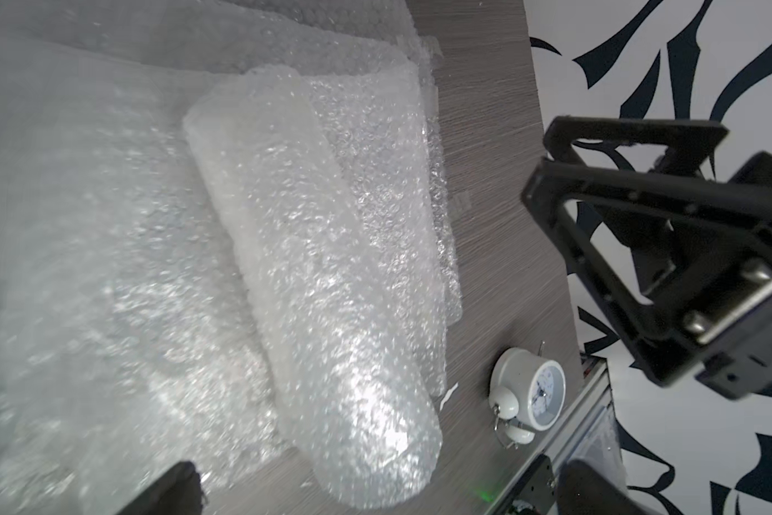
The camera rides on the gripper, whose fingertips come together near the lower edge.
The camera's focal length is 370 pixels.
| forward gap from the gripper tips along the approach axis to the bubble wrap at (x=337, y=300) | 12.6 cm |
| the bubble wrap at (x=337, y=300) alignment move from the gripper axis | left: 2.1 cm, then down: 2.4 cm |
